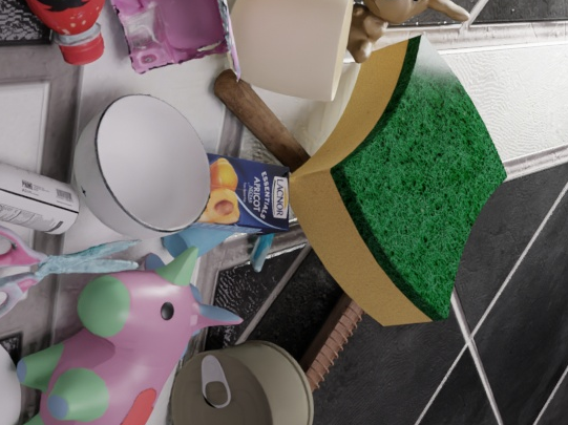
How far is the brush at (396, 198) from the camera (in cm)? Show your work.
Opposite edges: (464, 88), (341, 288)
True span parallel to the image plane ~ 23.7 cm
Span in pixels = sqrt((464 - 341)**2 + (288 - 88)**2) = 235 px
Focal length ~ 960 px
Distance = focal length * true span / span in pixels = 960 * 23.7 / 235 = 96.8 cm
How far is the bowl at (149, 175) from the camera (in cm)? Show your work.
Opposite edges: (140, 94), (140, 239)
True span parallel to the image plane ~ 11.5 cm
Span in pixels = 239 - 94 = 145 px
Distance = focal length * true span / span in pixels = 960 * 11.5 / 145 = 76.1 cm
